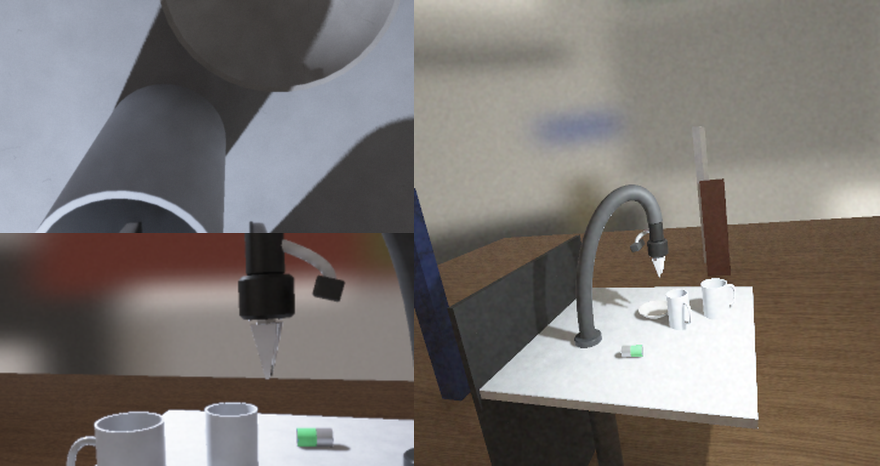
the mug at <150, 165> left or right of hand: left
fingertips to the mug at <150, 165> along approach axis (cm): 7.0
